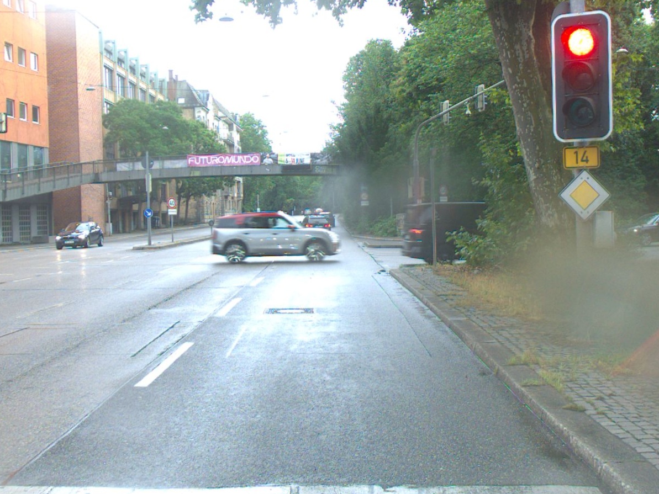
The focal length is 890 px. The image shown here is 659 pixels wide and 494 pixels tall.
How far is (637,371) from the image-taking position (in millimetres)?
8044

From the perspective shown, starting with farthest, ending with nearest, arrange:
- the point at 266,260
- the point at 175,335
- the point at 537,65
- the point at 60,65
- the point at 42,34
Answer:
the point at 60,65
the point at 42,34
the point at 266,260
the point at 537,65
the point at 175,335

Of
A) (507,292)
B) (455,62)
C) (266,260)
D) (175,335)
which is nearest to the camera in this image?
(175,335)

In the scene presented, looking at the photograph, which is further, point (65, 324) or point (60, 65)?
point (60, 65)

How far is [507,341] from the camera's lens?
998cm

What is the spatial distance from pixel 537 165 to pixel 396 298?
786 cm

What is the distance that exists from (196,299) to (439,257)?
37.9ft

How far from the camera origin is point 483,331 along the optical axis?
1081cm

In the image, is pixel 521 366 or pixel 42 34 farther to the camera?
pixel 42 34

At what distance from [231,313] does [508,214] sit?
35.6ft

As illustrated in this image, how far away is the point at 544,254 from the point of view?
2175cm

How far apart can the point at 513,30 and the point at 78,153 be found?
60790 millimetres

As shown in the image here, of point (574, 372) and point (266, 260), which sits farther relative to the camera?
point (266, 260)

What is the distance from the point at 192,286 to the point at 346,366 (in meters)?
11.7

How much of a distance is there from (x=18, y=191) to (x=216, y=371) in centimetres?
5438

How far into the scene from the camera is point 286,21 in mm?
25713

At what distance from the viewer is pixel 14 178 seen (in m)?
66.1

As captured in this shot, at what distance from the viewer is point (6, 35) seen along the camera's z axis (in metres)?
65.0

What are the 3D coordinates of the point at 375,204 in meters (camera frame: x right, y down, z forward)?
(3.24, -2.83, 62.29)

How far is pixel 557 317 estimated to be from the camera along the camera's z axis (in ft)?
38.2

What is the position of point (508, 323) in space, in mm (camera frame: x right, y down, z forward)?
(2298, 931, 11483)

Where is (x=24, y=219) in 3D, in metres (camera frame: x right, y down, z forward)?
(-23.16, -1.94, 67.70)

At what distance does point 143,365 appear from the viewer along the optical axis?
9273 mm
